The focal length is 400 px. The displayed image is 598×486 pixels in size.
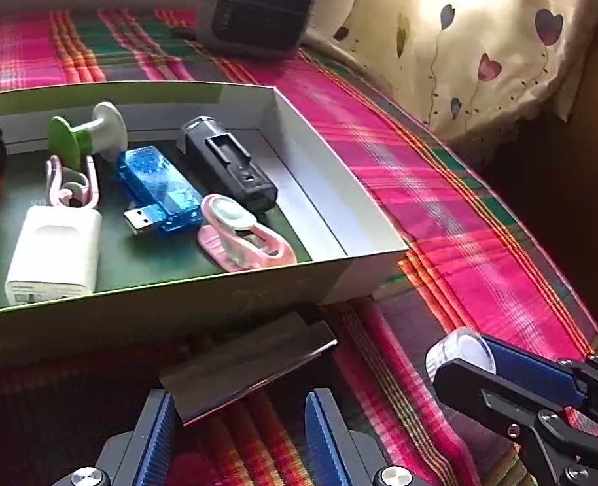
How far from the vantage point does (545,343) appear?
0.24 meters

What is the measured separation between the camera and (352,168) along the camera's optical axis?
0.964 ft

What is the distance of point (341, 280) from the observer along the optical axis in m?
0.17

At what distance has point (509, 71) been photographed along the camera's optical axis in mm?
563

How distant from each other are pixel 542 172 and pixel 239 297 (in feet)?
3.15

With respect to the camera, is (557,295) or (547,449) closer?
(547,449)

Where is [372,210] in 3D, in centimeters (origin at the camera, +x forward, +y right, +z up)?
(19.8, 3.7, 1.6)

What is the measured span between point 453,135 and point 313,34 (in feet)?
0.86

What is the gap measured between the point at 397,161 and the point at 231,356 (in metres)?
0.25

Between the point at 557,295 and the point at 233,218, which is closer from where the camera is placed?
the point at 233,218

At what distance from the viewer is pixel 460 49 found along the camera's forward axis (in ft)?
1.82

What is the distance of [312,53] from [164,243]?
0.43 m

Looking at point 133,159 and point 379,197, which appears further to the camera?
point 379,197

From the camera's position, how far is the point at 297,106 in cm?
34.0

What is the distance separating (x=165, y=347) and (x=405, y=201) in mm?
206

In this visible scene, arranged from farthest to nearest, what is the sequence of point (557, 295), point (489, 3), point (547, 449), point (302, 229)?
point (489, 3) > point (557, 295) > point (302, 229) > point (547, 449)

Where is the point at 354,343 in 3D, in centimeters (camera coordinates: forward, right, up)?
(17.7, 2.6, -4.5)

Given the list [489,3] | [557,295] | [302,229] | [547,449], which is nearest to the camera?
[547,449]

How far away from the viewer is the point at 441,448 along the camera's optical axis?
15.4 cm

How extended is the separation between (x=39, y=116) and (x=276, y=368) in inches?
7.22

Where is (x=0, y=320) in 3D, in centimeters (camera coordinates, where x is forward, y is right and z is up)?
(9.0, -8.4, -2.0)

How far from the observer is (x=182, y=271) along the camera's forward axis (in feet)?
0.55

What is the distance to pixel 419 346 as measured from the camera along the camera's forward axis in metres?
0.19
